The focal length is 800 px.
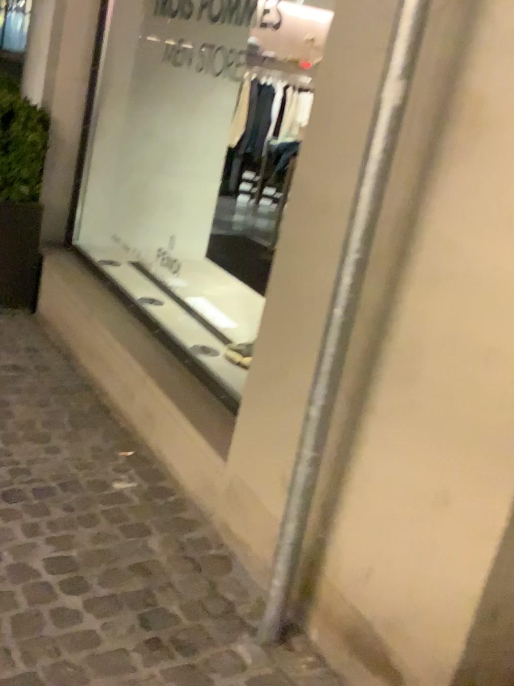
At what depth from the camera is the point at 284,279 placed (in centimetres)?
218

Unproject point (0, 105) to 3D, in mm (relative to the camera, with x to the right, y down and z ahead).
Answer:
(-1277, -1181, 3853)

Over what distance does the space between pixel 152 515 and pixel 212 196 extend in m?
2.53

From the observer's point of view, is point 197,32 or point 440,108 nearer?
point 440,108

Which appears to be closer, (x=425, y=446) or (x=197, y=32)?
(x=425, y=446)

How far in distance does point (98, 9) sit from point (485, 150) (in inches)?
122

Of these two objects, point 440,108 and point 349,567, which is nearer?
point 440,108

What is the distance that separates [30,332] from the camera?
3.90 meters

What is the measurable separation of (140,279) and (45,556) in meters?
2.15

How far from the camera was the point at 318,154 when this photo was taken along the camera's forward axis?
2070mm

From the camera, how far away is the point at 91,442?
9.61 feet

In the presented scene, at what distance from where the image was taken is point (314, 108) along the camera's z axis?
2.08 metres

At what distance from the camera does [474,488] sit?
1630 millimetres

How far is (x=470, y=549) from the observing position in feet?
5.39

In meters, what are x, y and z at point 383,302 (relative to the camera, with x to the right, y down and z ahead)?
(0.29, -0.09, 1.86)

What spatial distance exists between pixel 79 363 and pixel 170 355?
2.04 feet

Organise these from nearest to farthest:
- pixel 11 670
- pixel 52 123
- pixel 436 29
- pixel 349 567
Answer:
1. pixel 436 29
2. pixel 11 670
3. pixel 349 567
4. pixel 52 123

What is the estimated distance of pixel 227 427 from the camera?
102 inches

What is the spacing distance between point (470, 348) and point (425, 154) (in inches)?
17.7

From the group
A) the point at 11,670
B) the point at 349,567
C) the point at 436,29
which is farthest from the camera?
the point at 349,567

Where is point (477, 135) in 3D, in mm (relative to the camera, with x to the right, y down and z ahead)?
(450, -423, 1621)

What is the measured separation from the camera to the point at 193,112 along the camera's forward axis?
4.52 m

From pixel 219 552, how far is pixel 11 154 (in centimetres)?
243
